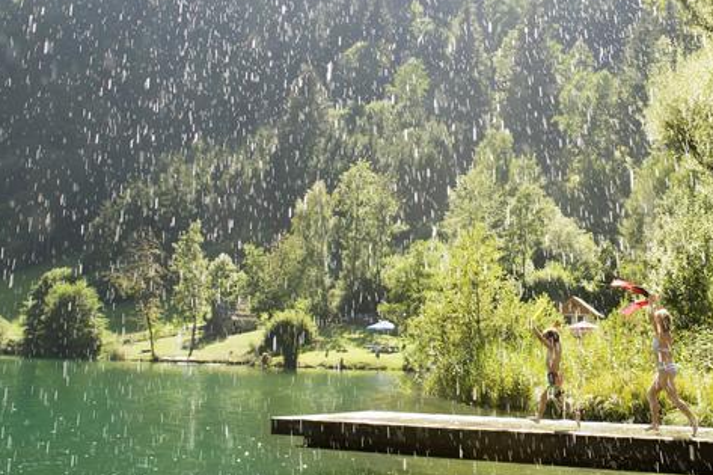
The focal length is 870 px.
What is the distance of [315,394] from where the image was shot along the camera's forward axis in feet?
135

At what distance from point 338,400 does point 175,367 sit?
37.5 m

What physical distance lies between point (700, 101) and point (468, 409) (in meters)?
12.0

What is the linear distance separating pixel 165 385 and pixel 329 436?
3422 cm

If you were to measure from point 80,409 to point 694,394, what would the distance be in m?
23.8

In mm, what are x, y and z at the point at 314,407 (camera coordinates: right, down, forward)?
(-1371, 6077, 32796)

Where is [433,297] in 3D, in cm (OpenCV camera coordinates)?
(295, 223, 3286)

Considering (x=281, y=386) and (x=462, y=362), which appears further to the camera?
(x=281, y=386)

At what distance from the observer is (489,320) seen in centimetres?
2994

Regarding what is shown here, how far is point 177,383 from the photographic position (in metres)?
50.2

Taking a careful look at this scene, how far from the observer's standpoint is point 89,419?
97.1 feet

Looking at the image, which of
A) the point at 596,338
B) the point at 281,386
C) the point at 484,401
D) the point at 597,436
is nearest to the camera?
the point at 597,436

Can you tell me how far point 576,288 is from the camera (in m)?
67.5

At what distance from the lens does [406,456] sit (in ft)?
55.5

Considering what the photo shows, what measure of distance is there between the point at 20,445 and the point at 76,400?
1538 centimetres

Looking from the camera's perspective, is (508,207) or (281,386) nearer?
(281,386)

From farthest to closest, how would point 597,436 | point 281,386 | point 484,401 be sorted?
point 281,386, point 484,401, point 597,436

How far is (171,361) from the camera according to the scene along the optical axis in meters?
79.4

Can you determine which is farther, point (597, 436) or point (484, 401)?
point (484, 401)

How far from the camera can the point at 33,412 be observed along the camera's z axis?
32.4m

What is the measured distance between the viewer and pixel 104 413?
31.9 metres

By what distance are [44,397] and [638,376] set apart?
2849cm

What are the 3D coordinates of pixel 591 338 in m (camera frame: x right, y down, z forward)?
(6.00, 2.58, 21.80)
